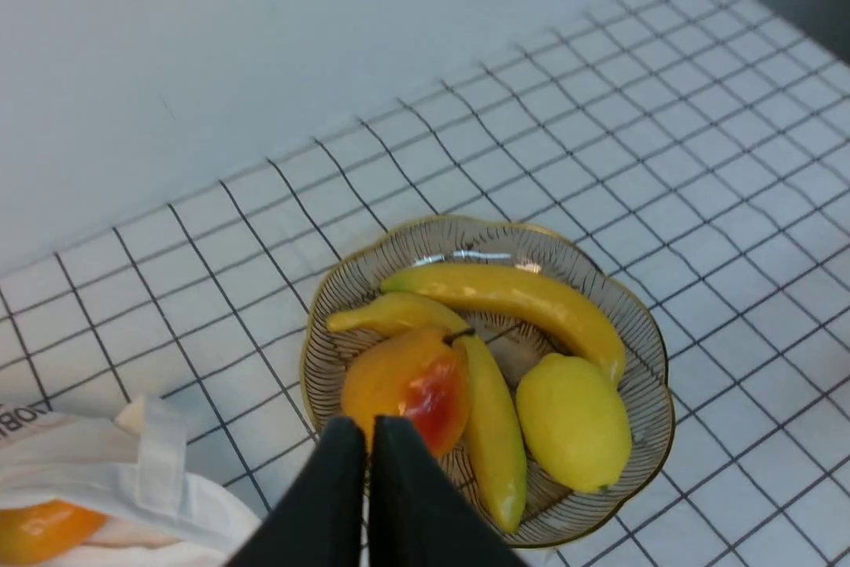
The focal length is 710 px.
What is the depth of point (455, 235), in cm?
55.8
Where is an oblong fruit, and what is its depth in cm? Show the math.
Pixel: (507, 290)
Edges: (421, 266), (624, 348)
Apparent size = √((624 − 421)² + (348 − 266)²) = 219 px
Actual size ≈ 15.6 cm
Depth = focal length × actual size / apparent size = 710 × 15.6 / 219 = 50.6 cm
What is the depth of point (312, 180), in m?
0.624
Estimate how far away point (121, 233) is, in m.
0.582
